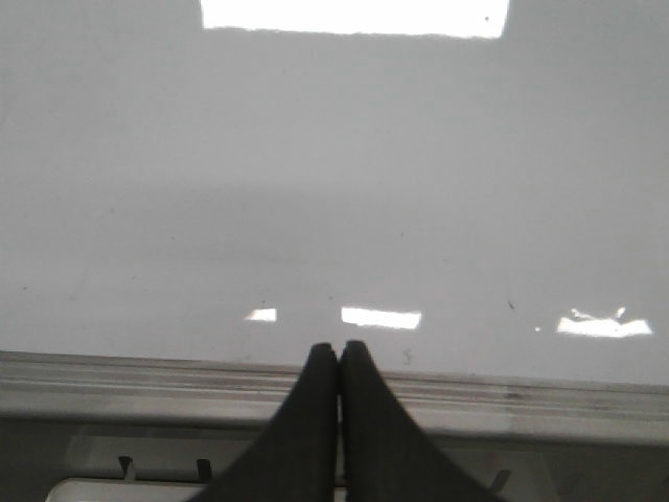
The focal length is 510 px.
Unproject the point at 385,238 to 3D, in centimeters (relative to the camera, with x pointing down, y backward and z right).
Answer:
(0.0, -17.2, 1.6)

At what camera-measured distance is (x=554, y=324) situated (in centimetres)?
17.3

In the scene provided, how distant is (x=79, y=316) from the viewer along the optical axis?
0.164 meters

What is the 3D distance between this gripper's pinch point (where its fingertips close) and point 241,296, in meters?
0.061

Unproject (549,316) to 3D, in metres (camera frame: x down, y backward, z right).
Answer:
(0.026, -0.173, 0.071)

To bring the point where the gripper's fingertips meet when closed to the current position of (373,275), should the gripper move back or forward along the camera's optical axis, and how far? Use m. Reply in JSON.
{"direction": "forward", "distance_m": 0.053}

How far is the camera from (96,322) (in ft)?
0.538

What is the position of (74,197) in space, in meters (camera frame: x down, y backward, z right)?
(-0.014, -0.166, -0.085)

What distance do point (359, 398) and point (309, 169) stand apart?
0.100m

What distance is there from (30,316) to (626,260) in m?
0.197

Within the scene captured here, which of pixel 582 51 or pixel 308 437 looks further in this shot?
pixel 582 51

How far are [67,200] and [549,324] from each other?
0.537ft

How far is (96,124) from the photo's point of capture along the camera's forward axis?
168 mm

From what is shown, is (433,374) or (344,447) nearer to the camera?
(344,447)

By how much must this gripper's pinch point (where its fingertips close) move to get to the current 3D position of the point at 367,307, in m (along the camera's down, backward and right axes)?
(-0.009, -0.053, 0.009)

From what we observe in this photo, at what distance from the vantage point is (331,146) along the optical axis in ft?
0.566

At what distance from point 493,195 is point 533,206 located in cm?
1.4

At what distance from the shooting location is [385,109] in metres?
0.175

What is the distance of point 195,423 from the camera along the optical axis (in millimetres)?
159

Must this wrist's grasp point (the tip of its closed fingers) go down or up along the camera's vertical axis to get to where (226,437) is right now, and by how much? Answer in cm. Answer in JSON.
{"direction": "down", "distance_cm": 3.1}

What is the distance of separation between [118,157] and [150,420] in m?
0.084

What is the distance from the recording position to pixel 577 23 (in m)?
0.180

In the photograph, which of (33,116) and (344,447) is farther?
(33,116)

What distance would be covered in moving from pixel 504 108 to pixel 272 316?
0.348 ft

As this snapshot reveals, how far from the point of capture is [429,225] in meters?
0.173
